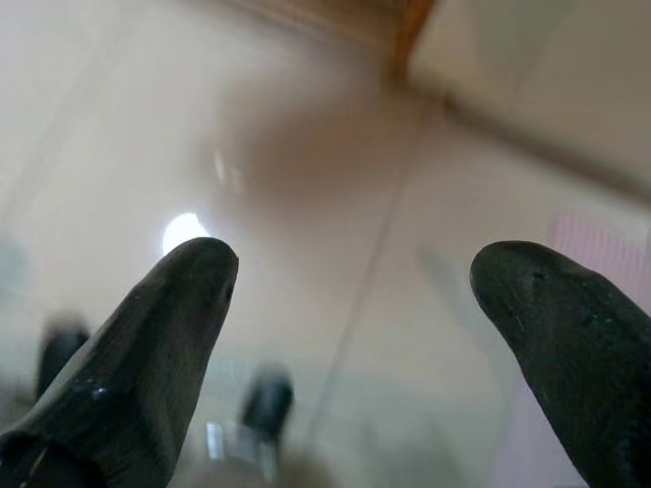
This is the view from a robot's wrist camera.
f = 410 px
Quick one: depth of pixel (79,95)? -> 67.4 centimeters
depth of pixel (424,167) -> 80.4 centimeters
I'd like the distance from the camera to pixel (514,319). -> 8.6 centimeters
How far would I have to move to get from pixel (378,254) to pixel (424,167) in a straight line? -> 22.0 centimeters
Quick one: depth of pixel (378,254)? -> 70.7 centimeters
